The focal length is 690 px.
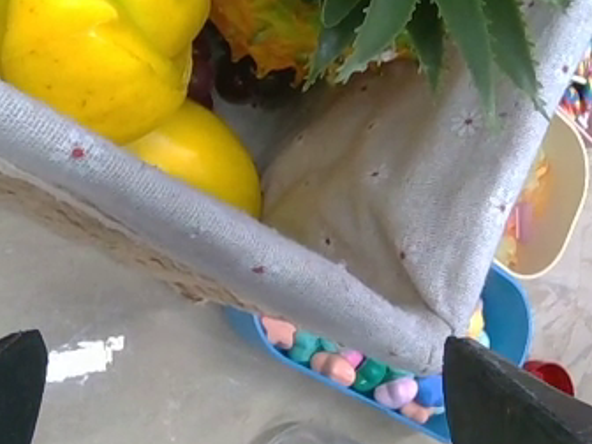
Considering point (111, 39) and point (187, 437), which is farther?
point (187, 437)

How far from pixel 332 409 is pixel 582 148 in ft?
0.72

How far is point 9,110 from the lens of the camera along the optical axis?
0.409ft

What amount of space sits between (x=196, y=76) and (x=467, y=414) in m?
0.21

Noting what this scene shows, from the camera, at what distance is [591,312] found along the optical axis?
1.660ft

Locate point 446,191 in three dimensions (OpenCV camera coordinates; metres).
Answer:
(0.043, -0.009, 0.200)

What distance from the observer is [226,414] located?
354mm

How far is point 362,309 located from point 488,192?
0.177ft

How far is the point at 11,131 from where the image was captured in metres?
0.13

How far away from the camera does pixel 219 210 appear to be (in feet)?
0.49

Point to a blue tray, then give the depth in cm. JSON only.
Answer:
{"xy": [506, 319], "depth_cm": 41.6}

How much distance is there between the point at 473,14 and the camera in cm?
14.9

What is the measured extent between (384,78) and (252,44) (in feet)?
0.22

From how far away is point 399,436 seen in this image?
0.42 m

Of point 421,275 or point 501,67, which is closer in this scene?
point 501,67

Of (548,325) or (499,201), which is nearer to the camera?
(499,201)

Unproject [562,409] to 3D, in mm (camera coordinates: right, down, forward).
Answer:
(39, 27, 100)

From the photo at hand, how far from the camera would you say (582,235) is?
49.6 cm
